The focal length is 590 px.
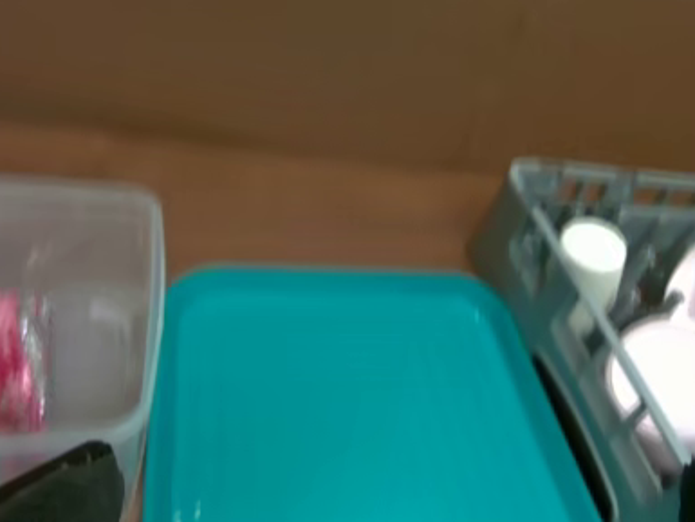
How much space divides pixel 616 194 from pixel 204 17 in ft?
1.478

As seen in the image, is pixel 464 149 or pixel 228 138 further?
pixel 464 149

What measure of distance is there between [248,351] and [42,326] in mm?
142

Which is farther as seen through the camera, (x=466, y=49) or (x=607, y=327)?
(x=466, y=49)

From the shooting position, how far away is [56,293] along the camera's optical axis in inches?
18.09

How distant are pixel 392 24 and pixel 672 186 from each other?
34.9 centimetres

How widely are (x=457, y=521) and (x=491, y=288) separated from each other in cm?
23.9

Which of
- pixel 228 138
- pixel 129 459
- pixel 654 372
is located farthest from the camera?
pixel 228 138

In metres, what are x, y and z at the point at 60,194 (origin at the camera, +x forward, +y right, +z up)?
(0.397, -0.184, 0.043)

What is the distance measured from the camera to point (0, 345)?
38.7 cm

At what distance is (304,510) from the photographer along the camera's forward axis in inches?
15.07

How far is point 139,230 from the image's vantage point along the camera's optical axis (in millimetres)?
419

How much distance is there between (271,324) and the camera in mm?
488

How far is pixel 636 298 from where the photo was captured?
1.871 ft

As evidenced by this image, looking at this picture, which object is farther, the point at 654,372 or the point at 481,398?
the point at 481,398

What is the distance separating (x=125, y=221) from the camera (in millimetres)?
415

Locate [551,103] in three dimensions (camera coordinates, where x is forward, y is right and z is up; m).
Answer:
(0.670, 0.240, 0.185)

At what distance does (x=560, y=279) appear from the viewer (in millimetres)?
472

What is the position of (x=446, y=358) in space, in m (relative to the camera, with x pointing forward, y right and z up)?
(0.500, 0.086, -0.084)

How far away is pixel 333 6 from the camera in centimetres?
56.1

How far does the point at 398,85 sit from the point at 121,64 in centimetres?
27.4

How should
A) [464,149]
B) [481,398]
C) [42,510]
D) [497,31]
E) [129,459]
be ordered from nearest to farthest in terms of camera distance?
[42,510], [129,459], [481,398], [497,31], [464,149]

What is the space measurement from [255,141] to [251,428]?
1.156 feet
